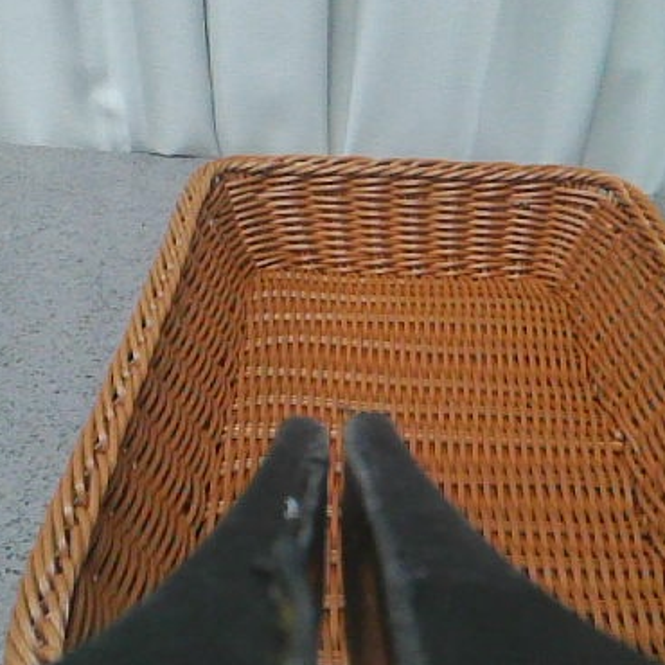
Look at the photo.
**what sideways move puts the gripper in line with the brown wicker basket seen at (518,310)? Use centimetres. Use a full sentence.**
Measured sideways from the fingers, the position of the brown wicker basket seen at (518,310) is 10.3 centimetres to the right.

**Question for the scene: gripper goes 70 centimetres ahead in its facing direction — is the brown wicker basket seen at (518,310) still beyond it?**
no

